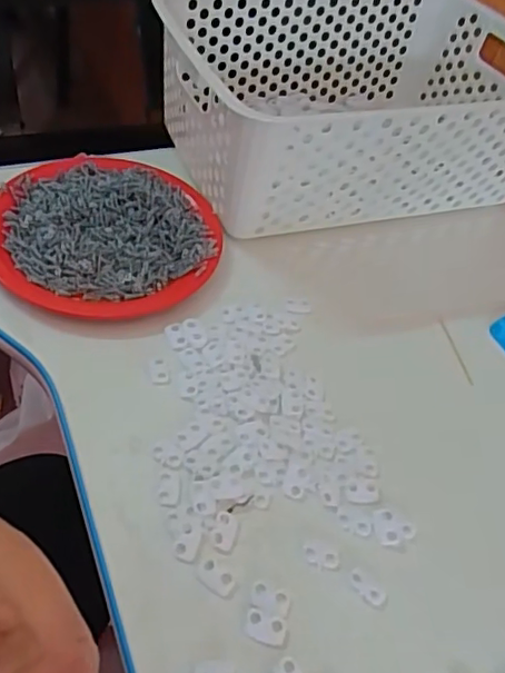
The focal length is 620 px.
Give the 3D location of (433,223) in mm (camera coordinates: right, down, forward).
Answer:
(145, -94, 522)

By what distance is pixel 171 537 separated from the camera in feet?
1.017

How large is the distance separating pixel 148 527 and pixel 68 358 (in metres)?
0.116

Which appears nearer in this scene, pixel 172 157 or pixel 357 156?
pixel 357 156

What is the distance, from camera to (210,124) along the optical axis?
0.419 m

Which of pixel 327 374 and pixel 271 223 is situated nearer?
pixel 327 374

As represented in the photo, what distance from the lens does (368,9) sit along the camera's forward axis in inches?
21.85

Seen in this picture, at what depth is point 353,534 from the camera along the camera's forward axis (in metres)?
0.332

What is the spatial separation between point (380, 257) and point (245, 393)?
0.175 meters

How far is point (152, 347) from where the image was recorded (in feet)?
1.258

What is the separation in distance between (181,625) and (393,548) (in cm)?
11.3

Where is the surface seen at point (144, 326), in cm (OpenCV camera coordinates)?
(-7.0, -0.7, 39.1)

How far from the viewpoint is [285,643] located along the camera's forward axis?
29.2cm

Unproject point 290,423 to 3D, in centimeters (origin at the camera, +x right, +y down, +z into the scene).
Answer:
(2.1, 4.9, 36.5)

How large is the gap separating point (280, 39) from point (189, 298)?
0.937 ft

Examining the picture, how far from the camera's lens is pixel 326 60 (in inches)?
22.86

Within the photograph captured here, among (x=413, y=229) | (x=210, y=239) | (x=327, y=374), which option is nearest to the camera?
(x=327, y=374)

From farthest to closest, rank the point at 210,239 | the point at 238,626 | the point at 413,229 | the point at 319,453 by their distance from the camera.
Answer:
the point at 413,229, the point at 210,239, the point at 319,453, the point at 238,626

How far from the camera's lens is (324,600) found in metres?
0.308

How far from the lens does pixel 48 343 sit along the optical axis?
37.2 centimetres

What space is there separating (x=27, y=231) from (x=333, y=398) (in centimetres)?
23.4

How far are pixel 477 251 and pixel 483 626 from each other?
0.279 metres

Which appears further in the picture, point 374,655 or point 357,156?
point 357,156
